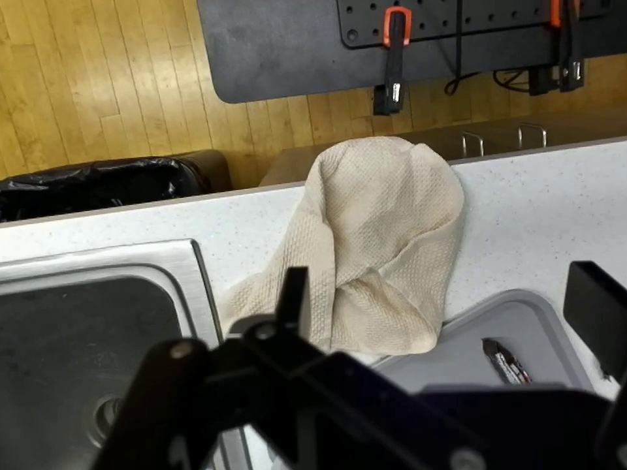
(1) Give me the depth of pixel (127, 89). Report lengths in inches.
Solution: 53.4 in
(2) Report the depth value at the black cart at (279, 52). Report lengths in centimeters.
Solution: 52.7 cm
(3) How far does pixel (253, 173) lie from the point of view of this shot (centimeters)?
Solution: 142.1 cm
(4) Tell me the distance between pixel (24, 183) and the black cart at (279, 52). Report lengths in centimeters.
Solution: 62.9 cm
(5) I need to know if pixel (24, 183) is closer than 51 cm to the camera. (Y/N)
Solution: N
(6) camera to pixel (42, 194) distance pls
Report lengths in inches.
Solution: 36.2 in
